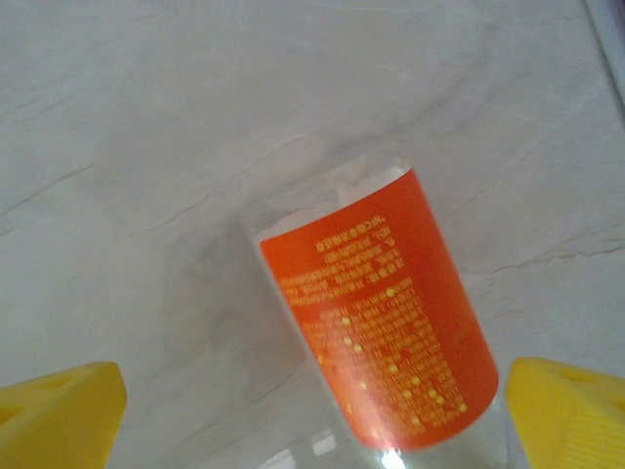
closest to lens, the spot at (469,123) or the spot at (516,389) - the spot at (516,389)
the spot at (516,389) ↔ the spot at (129,356) distance - 6 inches
nearest pick (the spot at (496,424), the spot at (102,255)) - the spot at (102,255)
est. distance the spot at (496,424) to the spot at (537,139) - 5 inches
the spot at (129,356) distance from lens - 6 inches
the spot at (537,139) observed depth - 7 inches
sensor-to-spot at (567,122) distance - 7 inches
